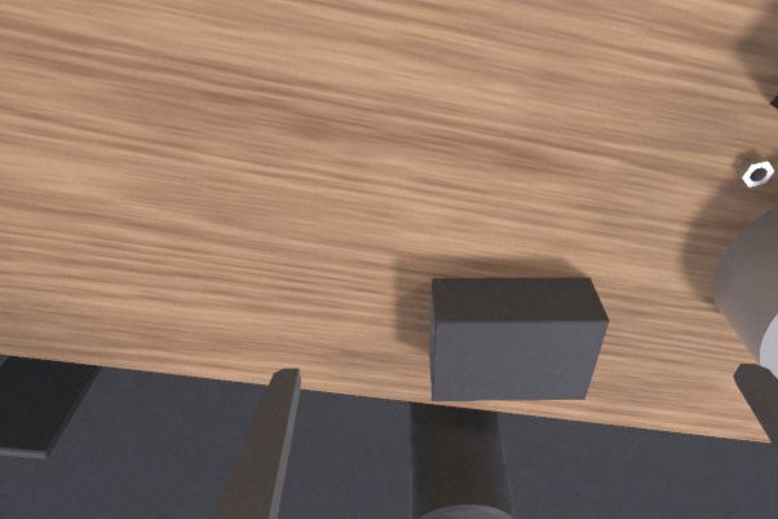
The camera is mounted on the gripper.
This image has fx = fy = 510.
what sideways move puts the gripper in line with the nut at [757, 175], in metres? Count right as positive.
+0.15
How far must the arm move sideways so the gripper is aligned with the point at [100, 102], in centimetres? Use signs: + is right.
-16
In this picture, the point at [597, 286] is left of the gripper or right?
right
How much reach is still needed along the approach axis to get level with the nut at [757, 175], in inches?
6
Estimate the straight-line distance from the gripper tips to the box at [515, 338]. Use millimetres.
163
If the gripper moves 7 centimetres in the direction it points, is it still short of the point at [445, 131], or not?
yes
